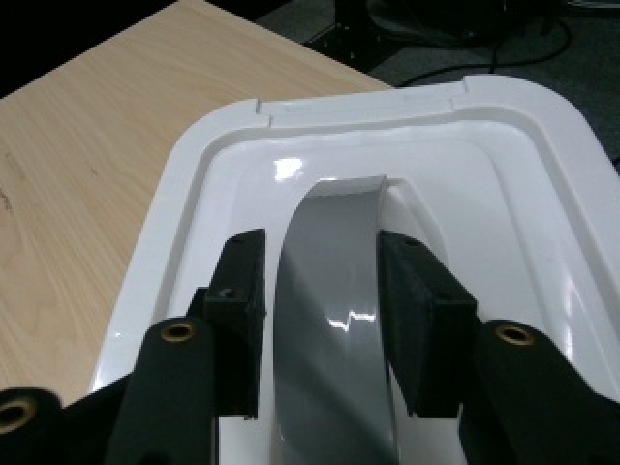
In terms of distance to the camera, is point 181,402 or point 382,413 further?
point 382,413

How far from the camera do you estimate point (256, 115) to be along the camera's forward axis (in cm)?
18.8

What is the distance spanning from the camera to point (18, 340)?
0.290m

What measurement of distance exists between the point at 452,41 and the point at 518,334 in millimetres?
1759

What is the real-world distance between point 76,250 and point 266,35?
32.4 cm

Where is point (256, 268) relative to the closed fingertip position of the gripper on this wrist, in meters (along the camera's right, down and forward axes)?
(-0.011, 0.001, -0.028)

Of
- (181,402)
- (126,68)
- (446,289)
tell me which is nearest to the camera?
(181,402)

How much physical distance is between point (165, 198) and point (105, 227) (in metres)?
0.213

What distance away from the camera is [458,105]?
18.2 cm

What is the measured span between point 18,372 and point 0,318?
0.054m

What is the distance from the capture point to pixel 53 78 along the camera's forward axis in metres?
0.502

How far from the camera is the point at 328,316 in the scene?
0.271ft

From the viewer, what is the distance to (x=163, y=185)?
0.559ft

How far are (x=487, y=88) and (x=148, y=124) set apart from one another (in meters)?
0.339

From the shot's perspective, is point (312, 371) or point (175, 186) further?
point (175, 186)

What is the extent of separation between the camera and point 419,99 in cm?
18.6

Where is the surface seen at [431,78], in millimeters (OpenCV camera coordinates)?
(426, -547, 1526)

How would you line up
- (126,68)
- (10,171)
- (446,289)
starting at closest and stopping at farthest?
(446,289) < (10,171) < (126,68)

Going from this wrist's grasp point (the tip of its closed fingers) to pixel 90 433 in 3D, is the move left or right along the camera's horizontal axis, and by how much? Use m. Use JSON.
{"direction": "left", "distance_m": 0.032}

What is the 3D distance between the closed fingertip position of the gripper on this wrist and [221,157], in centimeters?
9.0

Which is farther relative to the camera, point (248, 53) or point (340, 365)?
point (248, 53)

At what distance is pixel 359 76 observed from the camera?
42.1 centimetres

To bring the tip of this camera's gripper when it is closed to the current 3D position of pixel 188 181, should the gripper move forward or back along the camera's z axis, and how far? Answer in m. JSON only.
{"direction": "forward", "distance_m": 0.056}

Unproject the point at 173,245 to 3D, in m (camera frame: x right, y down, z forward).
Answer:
(-0.050, 0.005, 0.152)

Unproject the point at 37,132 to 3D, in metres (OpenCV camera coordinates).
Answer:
(-0.299, -0.110, 0.439)

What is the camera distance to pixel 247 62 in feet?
1.516
